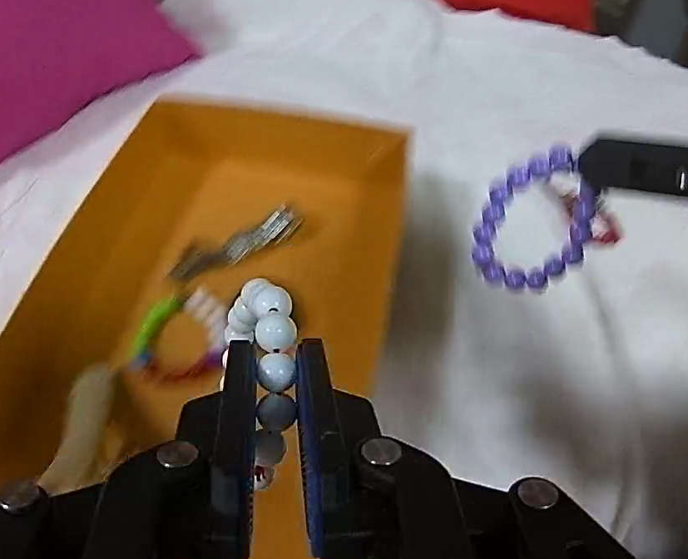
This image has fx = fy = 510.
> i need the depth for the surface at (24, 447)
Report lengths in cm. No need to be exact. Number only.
25
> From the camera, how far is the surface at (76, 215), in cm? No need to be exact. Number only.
29
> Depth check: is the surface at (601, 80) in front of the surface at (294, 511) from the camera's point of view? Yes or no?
no
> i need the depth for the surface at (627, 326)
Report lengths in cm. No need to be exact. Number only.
35
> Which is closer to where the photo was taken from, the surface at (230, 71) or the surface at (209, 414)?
surface at (209, 414)
